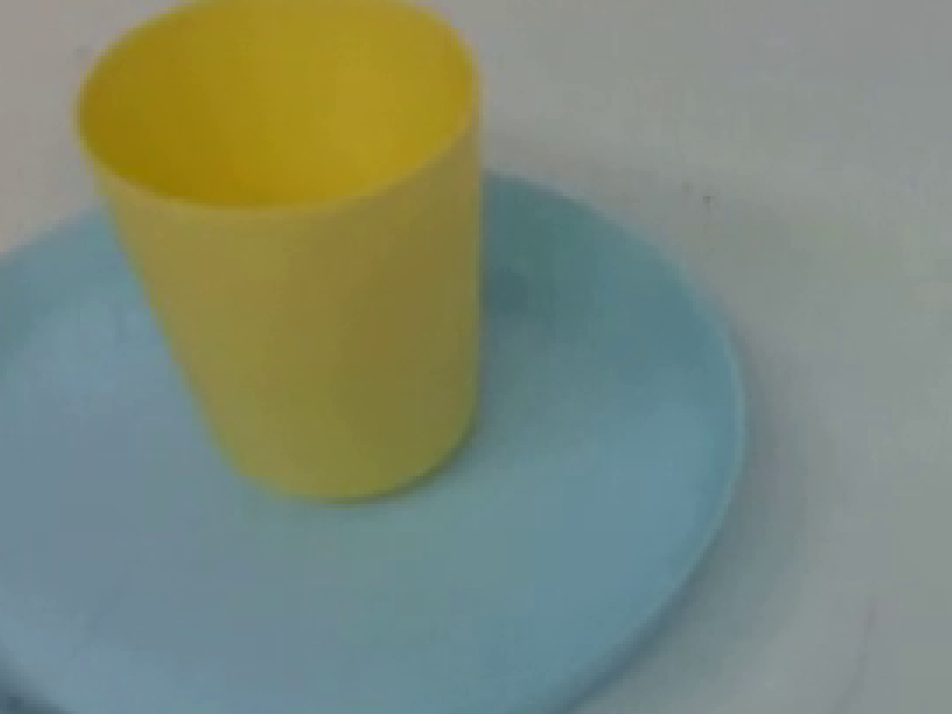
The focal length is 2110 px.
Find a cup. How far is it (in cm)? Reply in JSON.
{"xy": [302, 239], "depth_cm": 38.7}
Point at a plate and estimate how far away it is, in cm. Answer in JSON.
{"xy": [92, 593], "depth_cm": 44.0}
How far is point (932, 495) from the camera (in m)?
0.457
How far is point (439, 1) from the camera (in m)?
0.580
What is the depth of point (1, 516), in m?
0.454
